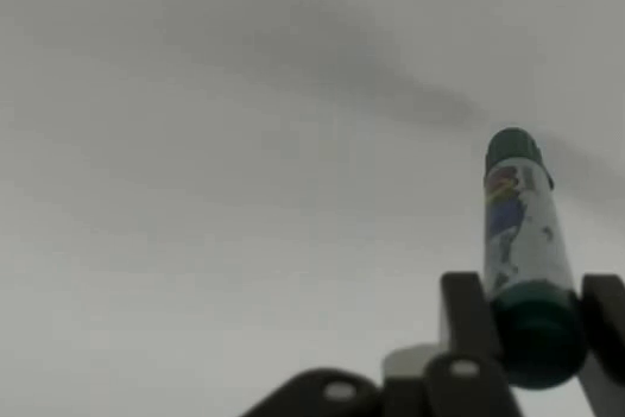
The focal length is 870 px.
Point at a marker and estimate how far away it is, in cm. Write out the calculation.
Position in the image: (525, 271)
Edge pixels: (484, 267), (564, 250)
Apparent size = √((564 − 484)² + (267 − 250)²) = 82 px
True size ≈ 1.7 cm
Distance = focal length × true size / apparent size = 870 × 1.7 / 82 = 18.0 cm
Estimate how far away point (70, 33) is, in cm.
28.6
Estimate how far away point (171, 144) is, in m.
0.305
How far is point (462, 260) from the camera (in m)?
0.315
